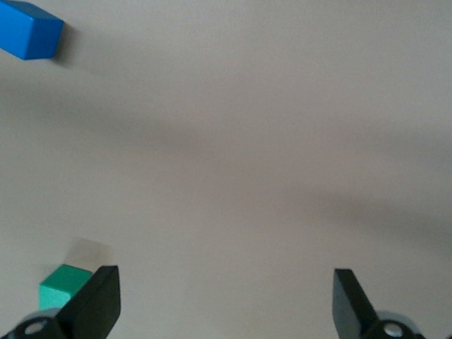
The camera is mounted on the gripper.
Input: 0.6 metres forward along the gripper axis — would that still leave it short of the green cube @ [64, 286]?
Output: No
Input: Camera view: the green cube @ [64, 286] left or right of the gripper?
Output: Left
